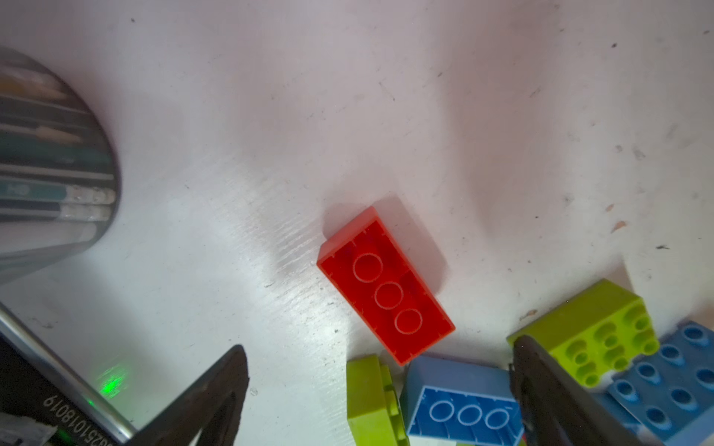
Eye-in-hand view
What 3D move, in the hand's own frame, puts the fingertips on the red brick at (x=386, y=285) (mm)?
-> right by 13mm / up by 13mm / forward by 26mm
